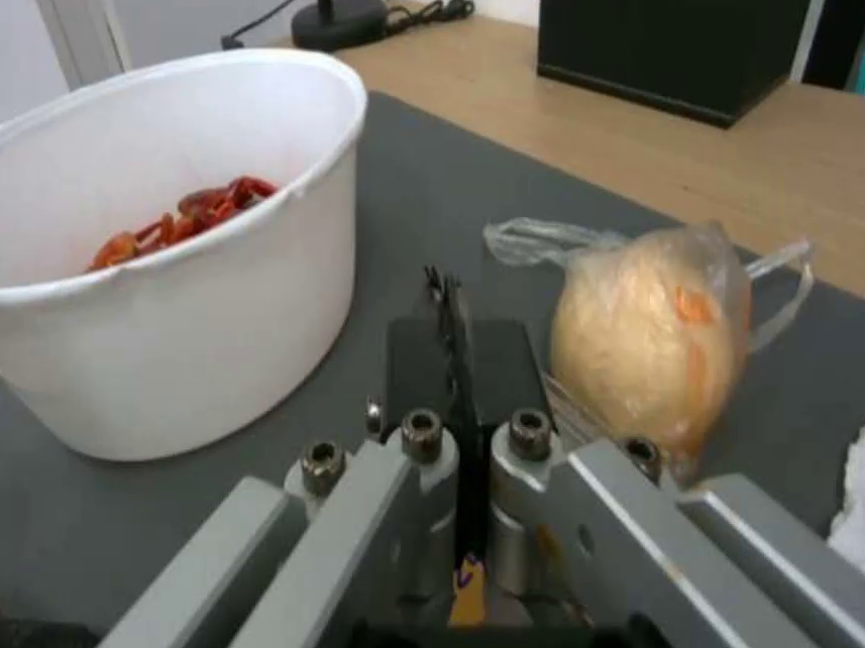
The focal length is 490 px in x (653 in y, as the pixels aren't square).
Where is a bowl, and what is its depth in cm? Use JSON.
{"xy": [143, 359], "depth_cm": 20.1}
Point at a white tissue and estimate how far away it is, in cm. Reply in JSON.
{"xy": [856, 536], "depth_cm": 16.7}
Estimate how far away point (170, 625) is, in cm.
5.8
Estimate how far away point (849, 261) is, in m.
0.283
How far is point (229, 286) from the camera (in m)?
0.203
